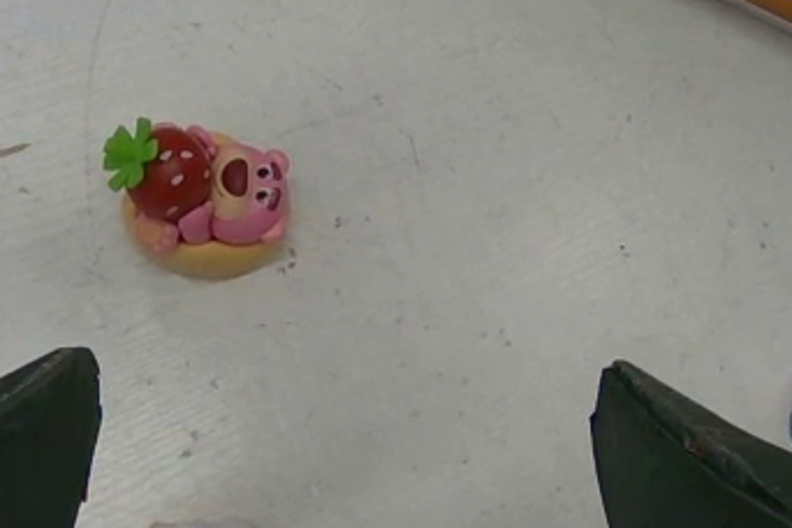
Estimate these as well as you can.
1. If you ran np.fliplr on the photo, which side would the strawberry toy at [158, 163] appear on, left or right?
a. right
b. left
a
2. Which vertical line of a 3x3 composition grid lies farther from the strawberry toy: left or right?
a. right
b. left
a
